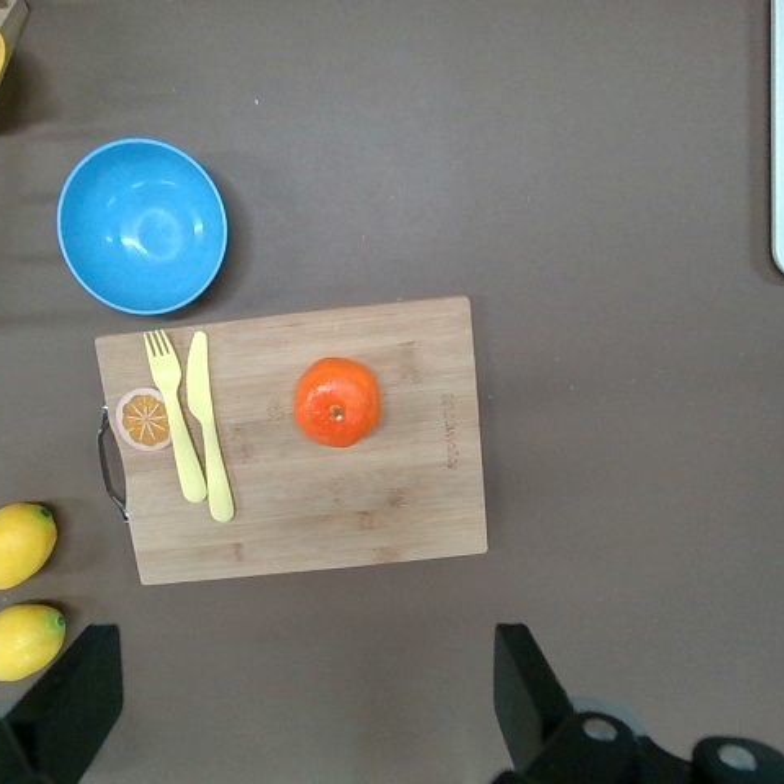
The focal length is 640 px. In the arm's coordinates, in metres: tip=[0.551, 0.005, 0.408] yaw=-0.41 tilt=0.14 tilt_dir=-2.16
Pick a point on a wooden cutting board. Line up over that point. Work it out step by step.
Wooden cutting board: pixel (397, 497)
Spot straight below the gripper: (347, 380)
Gap right in the picture ≈ 0.042 m
Gap up in the picture ≈ -0.119 m
Picture right, in the arm's axes = (cos(yaw), sin(yaw)) = (cos(-0.41), sin(-0.41)) = (0.917, -0.399)
Picture up, in the arm's axes = (-sin(yaw), cos(yaw)) = (0.399, 0.917)
Move = gap right * picture right + gap up * picture up = 0.042 * (0.917, -0.399) + (-0.119) * (0.399, 0.917) = (-0.009, -0.126) m
Goal = tip + move = (0.551, 0.005) + (-0.009, -0.126) = (0.542, -0.121) m
Length of the move = sqrt((-0.009)^2 + (-0.126)^2) = 0.126 m
Already lined up (within 0.02 m)? 0.126 >= 0.02, so no
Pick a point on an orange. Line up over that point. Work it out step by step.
Orange: pixel (338, 392)
Spot straight below the gripper: (347, 380)
Gap right in the picture ≈ -0.007 m
Gap up in the picture ≈ -0.009 m
Picture right, in the arm's axes = (cos(yaw), sin(yaw)) = (cos(-0.41), sin(-0.41)) = (0.917, -0.399)
Picture up, in the arm's axes = (-sin(yaw), cos(yaw)) = (0.399, 0.917)
Move = gap right * picture right + gap up * picture up = -0.007 * (0.917, -0.399) + (-0.009) * (0.399, 0.917) = (-0.010, -0.005) m
Goal = tip + move = (0.551, 0.005) + (-0.010, -0.005) = (0.541, 0.000) m
Length of the move = sqrt((-0.010)^2 + (-0.005)^2) = 0.011 m
Already lined up (within 0.02 m)? 0.011 < 0.02, so yes
